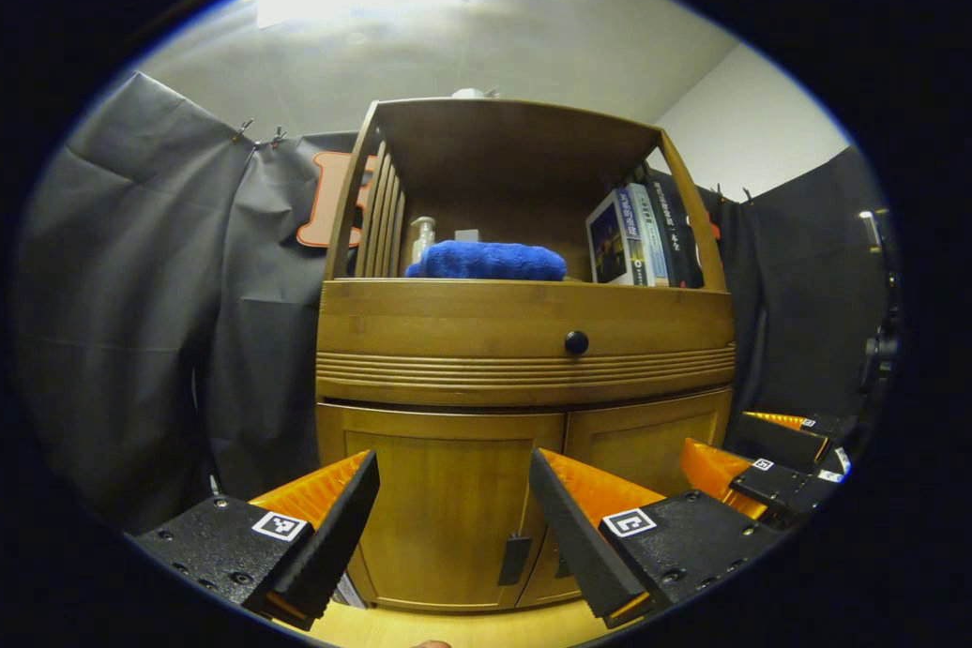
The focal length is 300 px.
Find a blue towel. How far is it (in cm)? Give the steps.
Pixel: (451, 260)
Opposite edges: (422, 258), (565, 262)
Span in pixels = √((565 − 422)² + (262 − 258)²) = 143 px
Physical span ≈ 17.1 cm
Depth = focal length × physical span / span in pixels = 300 × 17.1 / 143 = 35.9 cm
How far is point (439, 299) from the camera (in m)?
0.297
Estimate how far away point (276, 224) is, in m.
0.649
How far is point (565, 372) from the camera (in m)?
0.279
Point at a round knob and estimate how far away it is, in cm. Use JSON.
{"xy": [577, 339], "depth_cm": 27.4}
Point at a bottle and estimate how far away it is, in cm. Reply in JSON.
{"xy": [422, 222], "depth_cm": 55.7}
